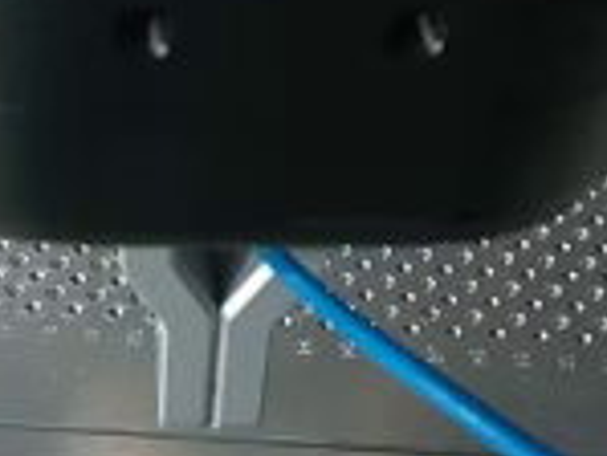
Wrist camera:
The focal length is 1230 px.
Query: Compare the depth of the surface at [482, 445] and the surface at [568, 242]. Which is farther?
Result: the surface at [568, 242]
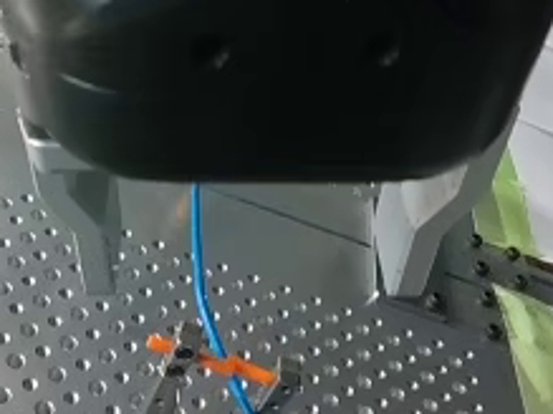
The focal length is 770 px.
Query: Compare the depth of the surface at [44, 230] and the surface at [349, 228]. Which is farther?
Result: the surface at [349, 228]
